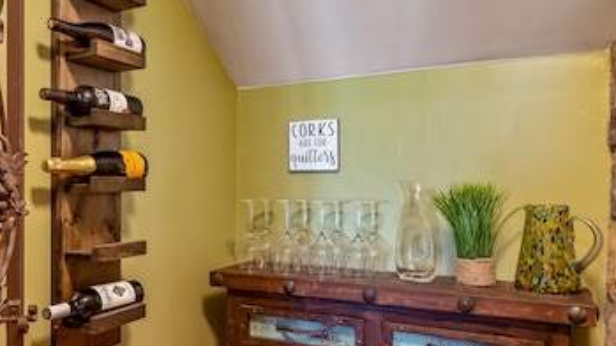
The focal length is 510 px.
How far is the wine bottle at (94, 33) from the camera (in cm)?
113.2
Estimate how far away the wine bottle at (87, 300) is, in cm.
112.2
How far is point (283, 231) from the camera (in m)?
1.600
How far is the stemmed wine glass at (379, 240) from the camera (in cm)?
154.0
